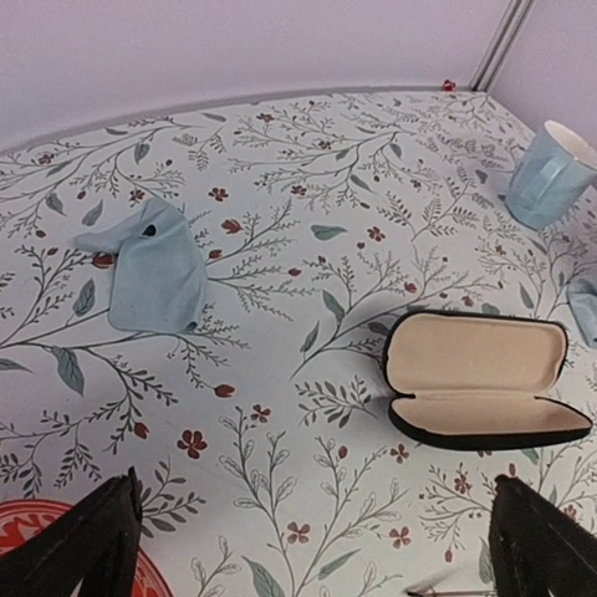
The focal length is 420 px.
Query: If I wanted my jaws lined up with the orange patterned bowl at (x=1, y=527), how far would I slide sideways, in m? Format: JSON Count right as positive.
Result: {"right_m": -0.138}
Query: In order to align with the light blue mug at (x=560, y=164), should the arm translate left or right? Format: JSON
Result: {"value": "right"}
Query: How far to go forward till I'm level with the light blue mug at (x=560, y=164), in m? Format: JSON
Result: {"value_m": 0.320}
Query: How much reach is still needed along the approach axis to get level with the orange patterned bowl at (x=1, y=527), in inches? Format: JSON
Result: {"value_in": 0.5}
